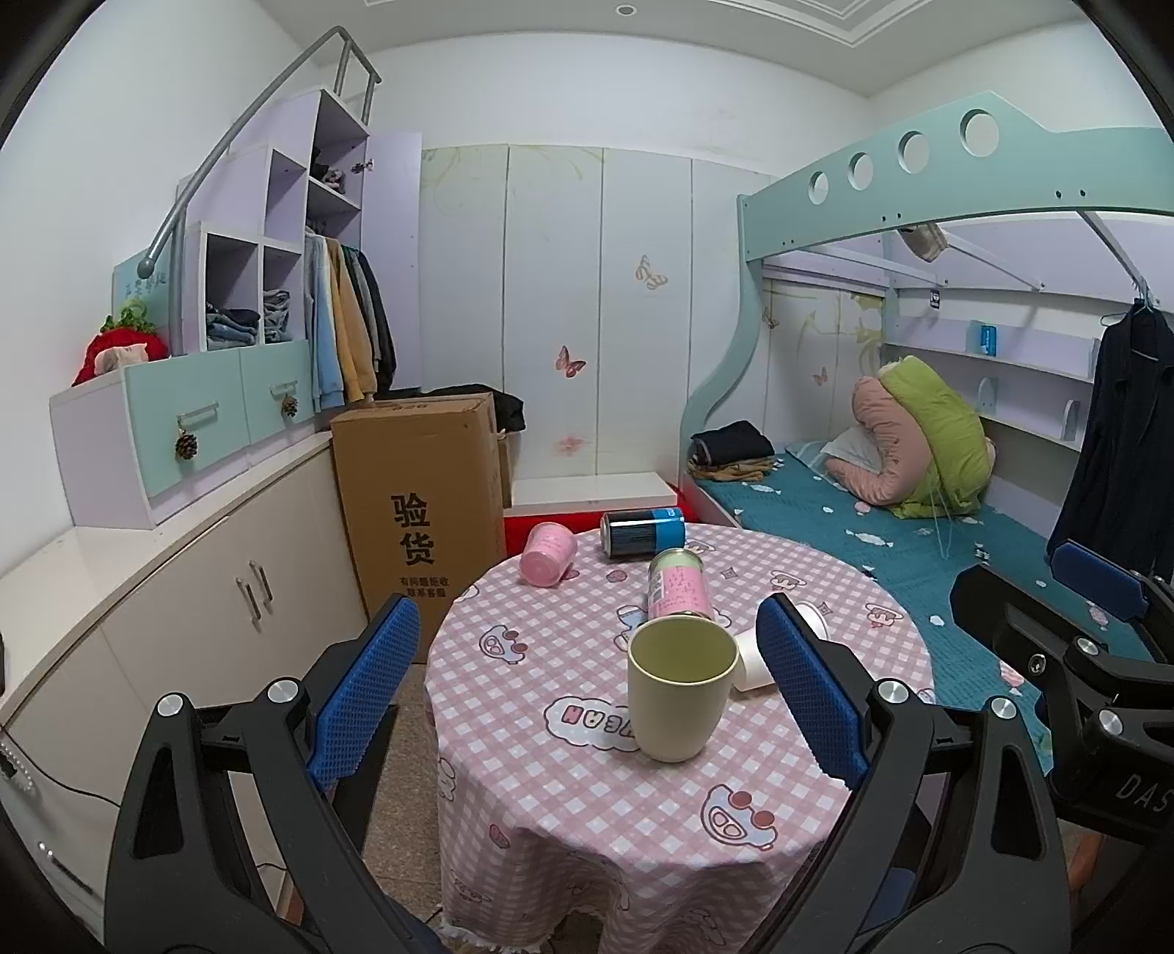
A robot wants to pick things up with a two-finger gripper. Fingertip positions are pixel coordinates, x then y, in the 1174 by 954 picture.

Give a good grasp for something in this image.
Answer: [[620, 670], [740, 681]]

